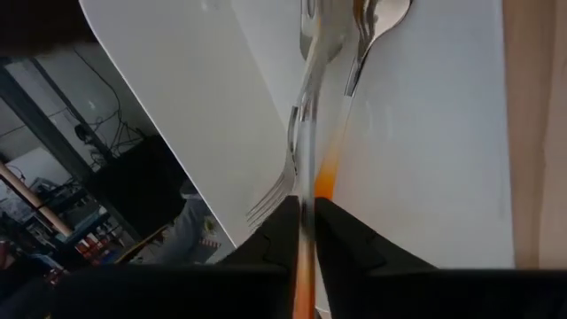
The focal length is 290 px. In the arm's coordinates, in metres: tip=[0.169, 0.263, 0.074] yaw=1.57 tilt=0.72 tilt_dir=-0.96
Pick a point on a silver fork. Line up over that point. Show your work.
Silver fork: at (273, 194)
Going straight down, the gripper lands at: (390, 115)
Error right in the image: about -0.049 m
Error up in the image: about -0.054 m
Image right, in the arm's axes = (cos(yaw), sin(yaw)) = (cos(1.57), sin(1.57)) = (0.001, 1.000)
Image up, in the arm's axes = (-sin(yaw), cos(yaw)) = (-1.000, 0.001)
Move = error right * image right + error up * image up = -0.049 * (0.001, 1.000) + (-0.054) * (-1.000, 0.001) = (0.054, -0.049) m
Goal = tip + move = (0.169, 0.263) + (0.054, -0.049) = (0.223, 0.214) m
Length of the move = sqrt(0.054^2 + (-0.049)^2) = 0.073 m
Already lined up (within 0.02 m)? 0.073 >= 0.02, so no
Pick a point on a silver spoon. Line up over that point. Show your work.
Silver spoon: at (380, 20)
Going straight down, the gripper lands at: (390, 115)
Error right in the image: about -0.015 m
Error up in the image: about 0.048 m
Image right, in the arm's axes = (cos(yaw), sin(yaw)) = (cos(1.57), sin(1.57)) = (0.001, 1.000)
Image up, in the arm's axes = (-sin(yaw), cos(yaw)) = (-1.000, 0.001)
Move = error right * image right + error up * image up = -0.015 * (0.001, 1.000) + 0.048 * (-1.000, 0.001) = (-0.048, -0.015) m
Goal = tip + move = (0.169, 0.263) + (-0.048, -0.015) = (0.121, 0.248) m
Length of the move = sqrt((-0.048)^2 + (-0.015)^2) = 0.050 m
Already lined up (within 0.02 m)? 0.050 >= 0.02, so no
